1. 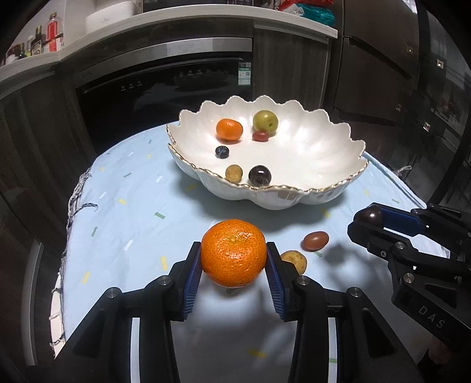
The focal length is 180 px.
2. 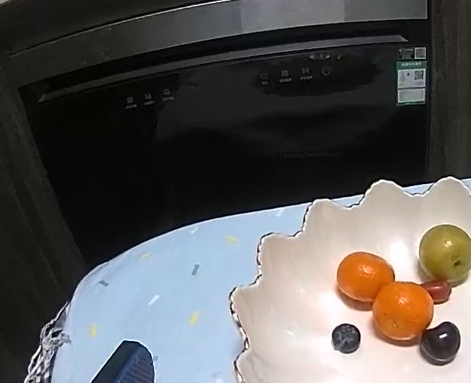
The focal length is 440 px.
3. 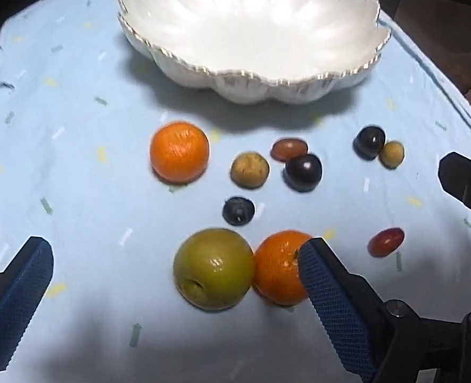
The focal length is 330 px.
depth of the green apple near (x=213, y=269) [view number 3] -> Roughly 17.2 centimeters.
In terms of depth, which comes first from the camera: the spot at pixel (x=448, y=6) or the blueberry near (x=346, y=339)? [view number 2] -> Looks like the blueberry near (x=346, y=339).
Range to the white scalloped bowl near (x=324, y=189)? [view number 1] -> Approximately 14.5 centimeters.
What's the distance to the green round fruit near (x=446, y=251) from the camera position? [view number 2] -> The depth is 31.3 centimeters.
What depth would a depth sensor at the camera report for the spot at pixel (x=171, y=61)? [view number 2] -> 56.5 centimeters.
